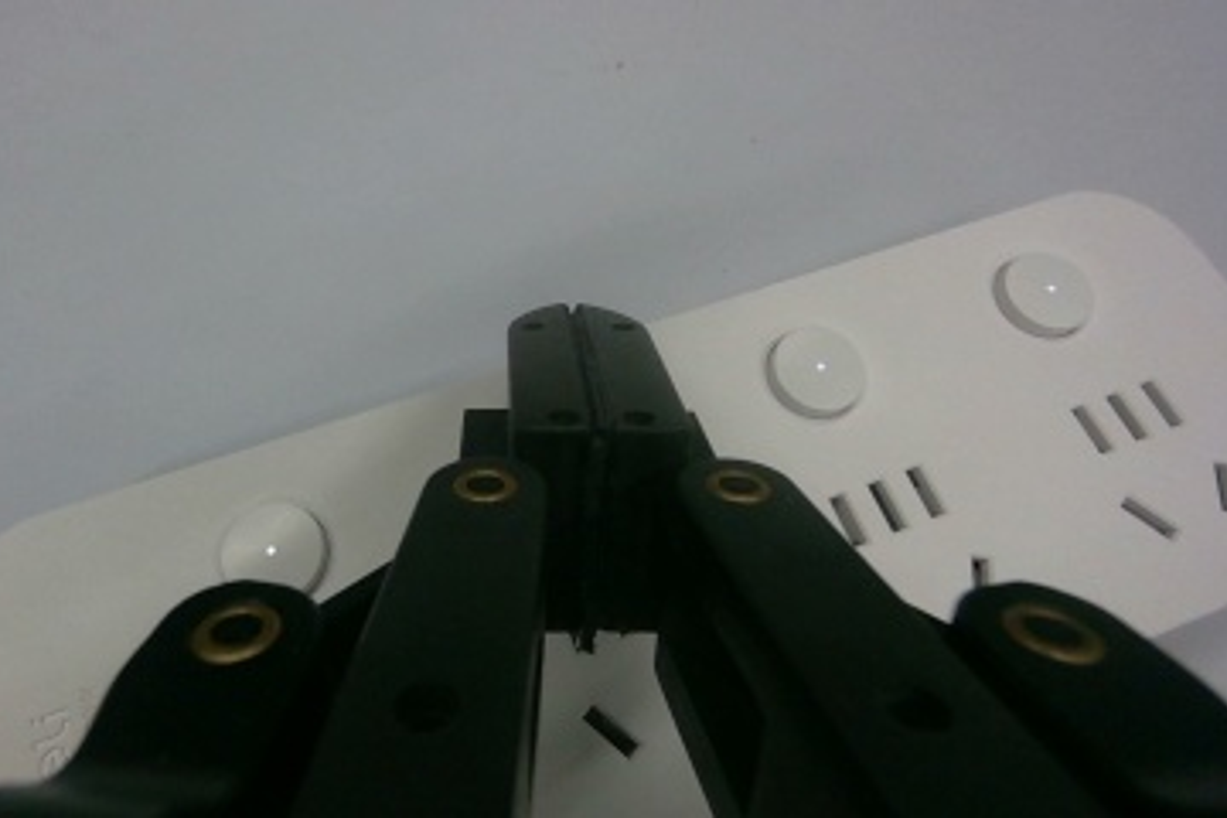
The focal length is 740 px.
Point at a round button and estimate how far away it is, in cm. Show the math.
Pixel: (816, 366)
Endpoints: (768, 373), (864, 373)
Size in the image = 864 - 768 = 96 px
Actual size: about 1.5 cm
Distance = focal length * actual size / size in the image = 740 * 1.5 / 96 = 11.6 cm
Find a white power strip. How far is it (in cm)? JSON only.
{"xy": [983, 383], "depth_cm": 11.4}
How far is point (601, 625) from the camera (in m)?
0.09
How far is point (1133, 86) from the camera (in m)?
0.18
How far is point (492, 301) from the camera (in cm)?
15.5
